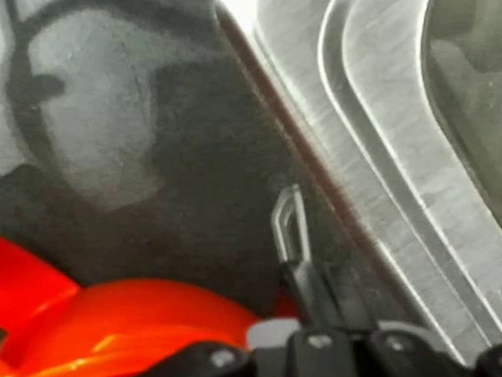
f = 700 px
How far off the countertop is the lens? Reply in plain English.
The camera is at 0.224m.

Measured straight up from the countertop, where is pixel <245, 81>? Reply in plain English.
It's 0.000m up.

